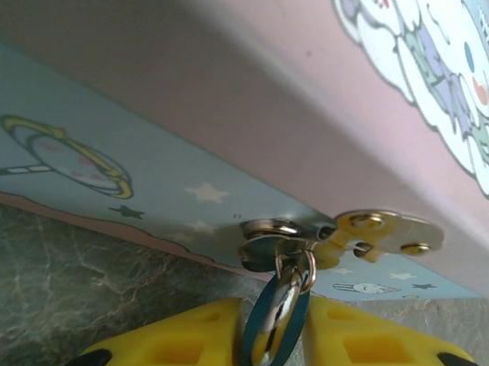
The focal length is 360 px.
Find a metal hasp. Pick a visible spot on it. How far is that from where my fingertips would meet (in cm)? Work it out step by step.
Where the fingertips would meet: at (271, 314), depth ≈ 9.4 cm
Metal hasp: at (372, 233), depth ≈ 6.3 cm
Ahead = object depth - fingertip depth = 6.3 - 9.4 = -3.1 cm
Right of the fingertips ≈ 1.7 cm
Down from the fingertips ≈ -2.6 cm
Total distance = √(ahead² + right² + down²) = √((-3.1)² + 1.7² + (-2.6)²) = 4.4 cm
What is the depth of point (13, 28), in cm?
3.5
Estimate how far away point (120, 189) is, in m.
0.065
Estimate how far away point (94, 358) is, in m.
0.062
